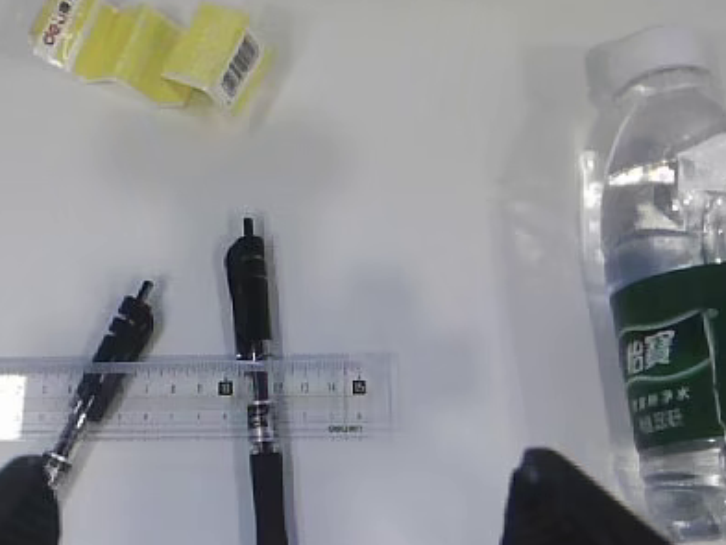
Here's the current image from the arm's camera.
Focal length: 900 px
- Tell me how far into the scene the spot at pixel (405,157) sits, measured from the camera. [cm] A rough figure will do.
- ~37 centimeters
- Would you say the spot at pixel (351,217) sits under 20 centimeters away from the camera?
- no
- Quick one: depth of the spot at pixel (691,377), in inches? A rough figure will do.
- ~11 inches
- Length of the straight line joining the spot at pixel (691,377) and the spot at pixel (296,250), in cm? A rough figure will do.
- ~15 centimeters
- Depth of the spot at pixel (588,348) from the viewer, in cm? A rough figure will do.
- ~35 centimeters
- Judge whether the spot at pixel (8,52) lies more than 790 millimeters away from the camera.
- no
